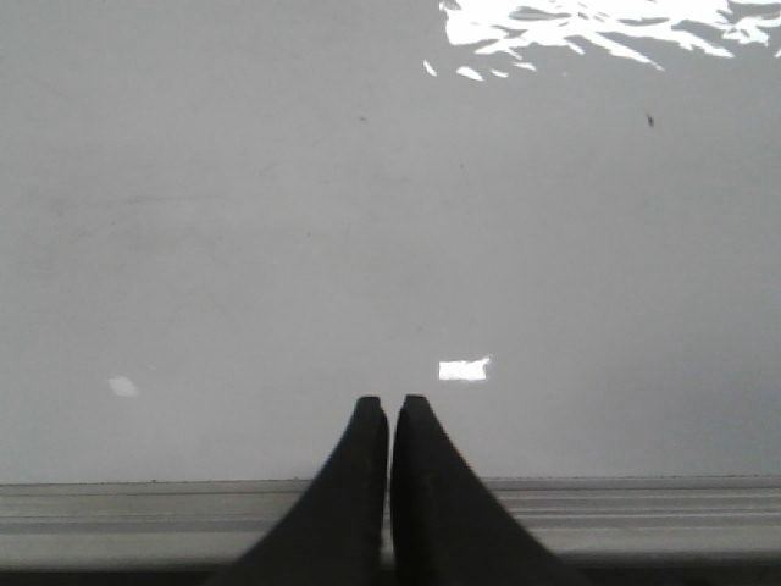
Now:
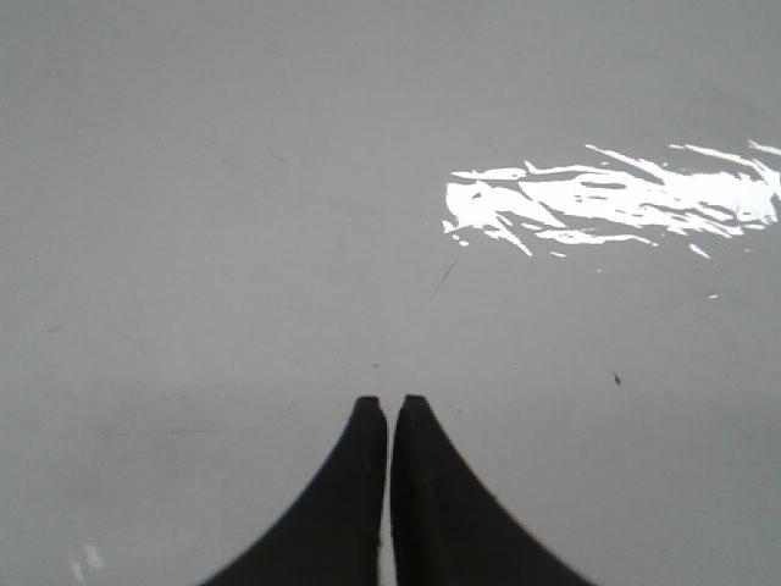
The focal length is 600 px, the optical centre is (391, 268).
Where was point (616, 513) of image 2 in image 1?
[640, 267]
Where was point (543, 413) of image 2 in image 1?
[561, 164]
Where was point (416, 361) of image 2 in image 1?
[412, 112]
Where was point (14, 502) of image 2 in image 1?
out of view
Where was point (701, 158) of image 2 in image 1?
out of view
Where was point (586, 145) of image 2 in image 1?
out of view
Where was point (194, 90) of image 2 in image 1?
out of view
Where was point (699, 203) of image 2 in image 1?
out of view
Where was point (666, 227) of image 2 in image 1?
out of view
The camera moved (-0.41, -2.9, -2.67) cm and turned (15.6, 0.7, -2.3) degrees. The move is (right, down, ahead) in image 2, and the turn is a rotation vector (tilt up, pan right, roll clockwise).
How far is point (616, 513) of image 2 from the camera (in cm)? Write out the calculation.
In image 1: (640, 267)
Lens distortion: small
Without the rotation = (640, 267) rotated by (-15.6, -0.7, 2.3) degrees = (638, 444)
Parallax in y = 444 - 513 = -69 px
Pixels from centre = 444 - 268 = 176 px
Depth = (focal length * move down - pixels from centre * move ahead) / parallax = (600 * (-2.9) - 176 * (-2.67)) / (-69) = (-1740 - (-469.92)) / (-69) = -1270.08 / (-69) = 18.4 cm
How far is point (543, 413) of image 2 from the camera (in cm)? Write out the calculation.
In image 1: (561, 164)
Lens distortion: small
Without the rotation = (561, 164) rotated by (-15.6, -0.7, 2.3) degrees = (552, 335)
Parallax in y = 335 - 413 = -78 px
Pixels from centre = 335 - 268 = 67 px
Depth = (focal length * move down - pixels from centre * move ahead) / parallax = (600 * (-2.9) - 67 * (-2.67)) / (-78) = (-1740 - (-178.89)) / (-78) = -1561.11 / (-78) = 20.0 cm
